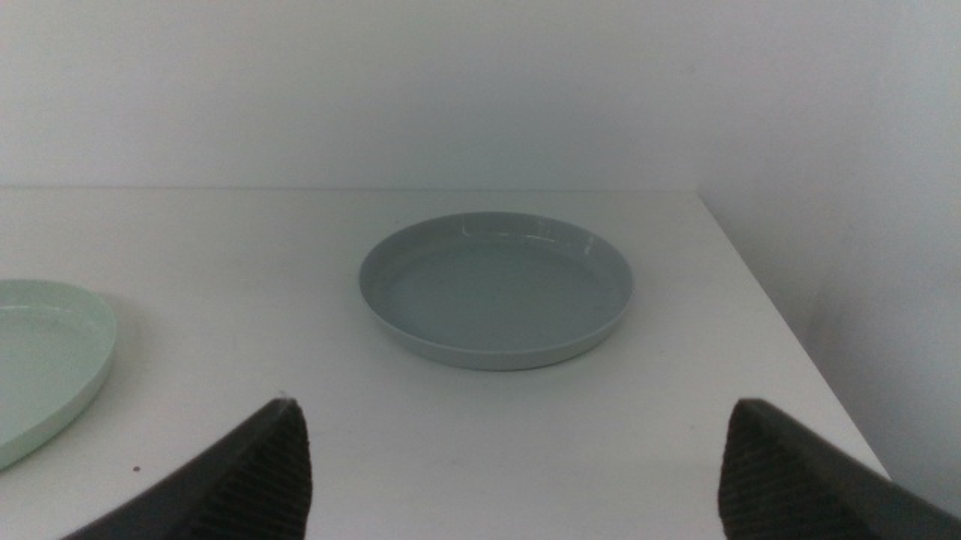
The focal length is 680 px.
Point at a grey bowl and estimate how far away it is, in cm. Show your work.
Pixel: (496, 288)
Edge pixels: (361, 291), (631, 291)
Apparent span = 631 - 361 = 270 px
Real span ≈ 18.2 cm
Distance from the camera = focal length × real span / apparent span = 680 × 18.2 / 270 = 45.8 cm
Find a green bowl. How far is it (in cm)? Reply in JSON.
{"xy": [44, 360], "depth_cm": 39.6}
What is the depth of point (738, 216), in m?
0.67
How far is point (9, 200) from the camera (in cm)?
59.1
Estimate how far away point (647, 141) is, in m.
0.63
